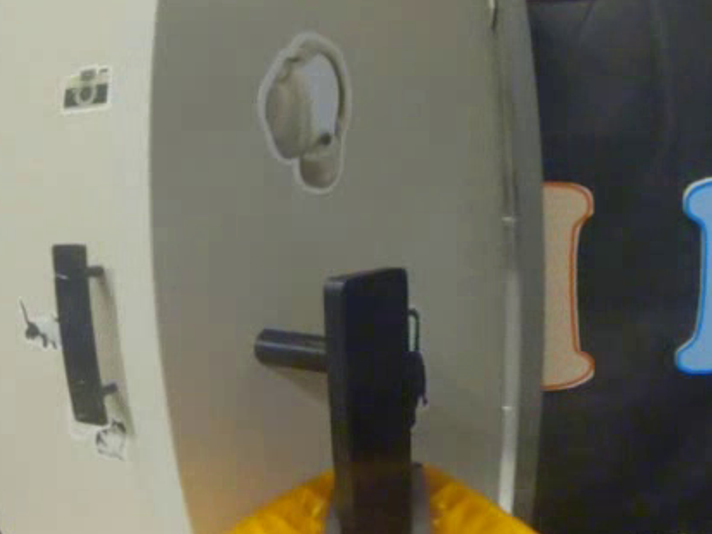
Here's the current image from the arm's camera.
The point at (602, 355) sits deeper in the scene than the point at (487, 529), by 0.184 meters.
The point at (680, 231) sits 0.275 meters from the camera.
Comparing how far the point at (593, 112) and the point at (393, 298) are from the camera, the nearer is the point at (393, 298).
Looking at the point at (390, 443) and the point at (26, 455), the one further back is the point at (26, 455).
